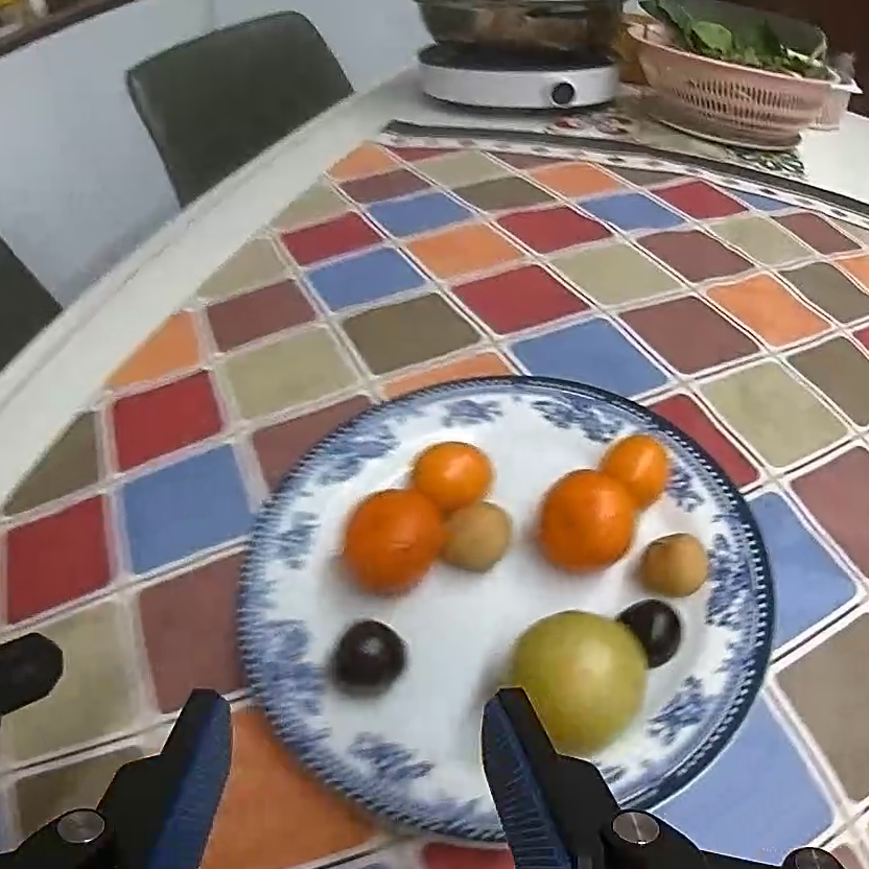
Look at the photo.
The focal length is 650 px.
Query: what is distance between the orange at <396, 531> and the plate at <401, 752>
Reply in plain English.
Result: About 81 millimeters, straight-line.
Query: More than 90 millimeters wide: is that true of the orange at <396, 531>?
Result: nope
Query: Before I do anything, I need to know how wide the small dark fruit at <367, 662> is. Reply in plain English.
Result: Around 25 millimeters, I'd say.
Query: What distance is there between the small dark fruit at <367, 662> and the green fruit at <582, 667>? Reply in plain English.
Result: About 74 millimeters apart.
